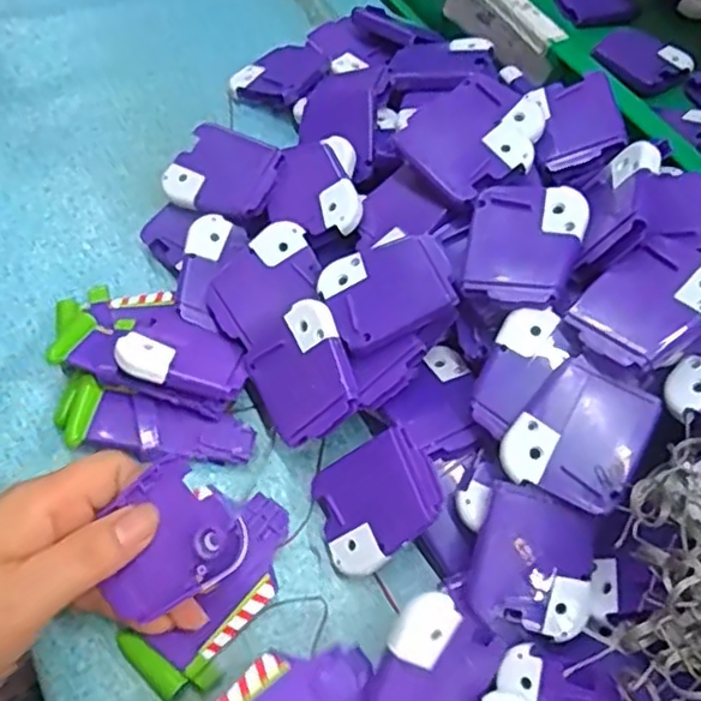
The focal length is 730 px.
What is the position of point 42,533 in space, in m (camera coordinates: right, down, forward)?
(-0.118, 0.070, 0.279)

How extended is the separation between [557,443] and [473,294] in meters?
0.079

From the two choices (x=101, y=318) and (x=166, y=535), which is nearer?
(x=166, y=535)

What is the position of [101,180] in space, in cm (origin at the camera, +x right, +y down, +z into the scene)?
(-15.7, -10.7, 45.8)

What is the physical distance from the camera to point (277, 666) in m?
0.287

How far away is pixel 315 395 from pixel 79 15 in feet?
1.228

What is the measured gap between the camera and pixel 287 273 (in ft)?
1.247

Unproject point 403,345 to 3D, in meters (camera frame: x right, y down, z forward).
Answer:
(0.026, -0.003, 0.348)

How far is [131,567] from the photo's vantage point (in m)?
0.297

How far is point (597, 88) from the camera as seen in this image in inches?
15.61

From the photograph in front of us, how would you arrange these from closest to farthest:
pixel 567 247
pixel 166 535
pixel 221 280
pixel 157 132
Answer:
1. pixel 166 535
2. pixel 567 247
3. pixel 221 280
4. pixel 157 132

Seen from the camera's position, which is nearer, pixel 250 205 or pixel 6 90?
pixel 250 205

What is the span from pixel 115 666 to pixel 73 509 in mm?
79

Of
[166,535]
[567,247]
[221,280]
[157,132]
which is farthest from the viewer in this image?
[157,132]

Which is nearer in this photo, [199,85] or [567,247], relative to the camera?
[567,247]

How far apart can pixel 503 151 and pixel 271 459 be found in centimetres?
19.3

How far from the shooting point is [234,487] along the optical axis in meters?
0.361

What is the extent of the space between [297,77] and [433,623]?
1.170 ft

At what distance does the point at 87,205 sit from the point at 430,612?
31.5 centimetres

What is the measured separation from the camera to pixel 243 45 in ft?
1.710

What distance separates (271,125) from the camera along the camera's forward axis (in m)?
0.495

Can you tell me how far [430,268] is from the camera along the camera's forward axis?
0.347 m

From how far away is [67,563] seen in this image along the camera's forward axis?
0.897ft
